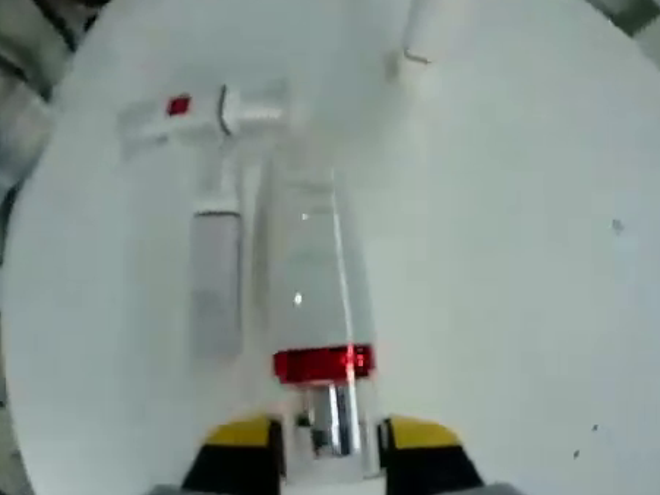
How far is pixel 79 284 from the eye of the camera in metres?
0.172

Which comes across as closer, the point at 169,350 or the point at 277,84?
the point at 169,350

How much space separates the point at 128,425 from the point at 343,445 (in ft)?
0.600

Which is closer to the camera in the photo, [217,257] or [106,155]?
[217,257]

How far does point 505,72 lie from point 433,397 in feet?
0.908

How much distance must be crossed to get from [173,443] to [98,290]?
12.1 cm

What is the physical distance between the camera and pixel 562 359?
181 mm

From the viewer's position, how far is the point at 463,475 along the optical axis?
5.6 cm

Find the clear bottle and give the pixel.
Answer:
[312, 270]

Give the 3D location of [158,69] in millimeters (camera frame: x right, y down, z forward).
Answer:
(-142, -155, 197)

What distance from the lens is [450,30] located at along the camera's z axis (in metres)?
0.214

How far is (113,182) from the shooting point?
7.20 inches

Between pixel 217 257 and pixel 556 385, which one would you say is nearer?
pixel 217 257

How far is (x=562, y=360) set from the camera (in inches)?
7.11

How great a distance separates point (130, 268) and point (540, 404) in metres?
0.322

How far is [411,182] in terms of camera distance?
7.50 inches

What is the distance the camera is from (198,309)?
151mm

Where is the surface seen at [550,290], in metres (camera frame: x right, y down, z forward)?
(0.167, 0.028, 0.187)
